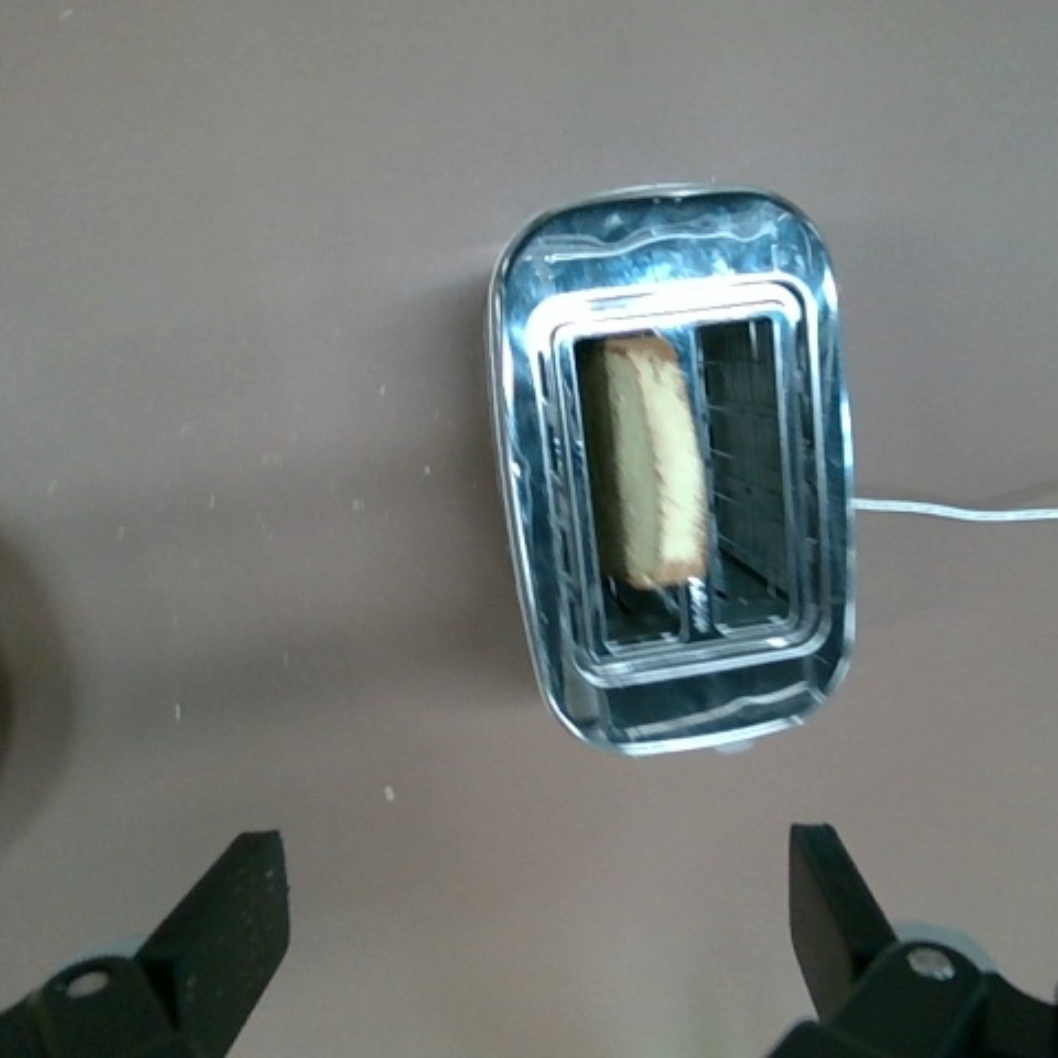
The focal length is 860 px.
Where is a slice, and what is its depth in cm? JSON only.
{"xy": [638, 413], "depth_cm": 33.5}
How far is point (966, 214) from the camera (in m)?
0.550
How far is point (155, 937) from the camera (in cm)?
11.8
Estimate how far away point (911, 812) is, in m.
0.630
